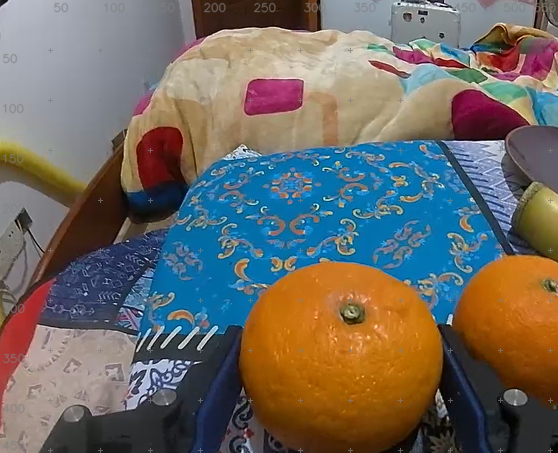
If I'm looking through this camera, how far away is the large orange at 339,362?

0.074 m

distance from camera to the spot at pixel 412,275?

0.158 m

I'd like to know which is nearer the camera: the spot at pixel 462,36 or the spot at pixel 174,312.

The spot at pixel 174,312

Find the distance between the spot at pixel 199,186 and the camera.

0.269 m

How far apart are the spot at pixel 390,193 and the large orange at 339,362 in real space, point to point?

0.166 m

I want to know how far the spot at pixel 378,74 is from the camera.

0.498 m

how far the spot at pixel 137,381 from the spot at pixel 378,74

0.538 m

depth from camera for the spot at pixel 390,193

0.218 m

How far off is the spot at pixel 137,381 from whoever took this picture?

0.137 m

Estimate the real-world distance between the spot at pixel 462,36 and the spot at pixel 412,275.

2.151 m

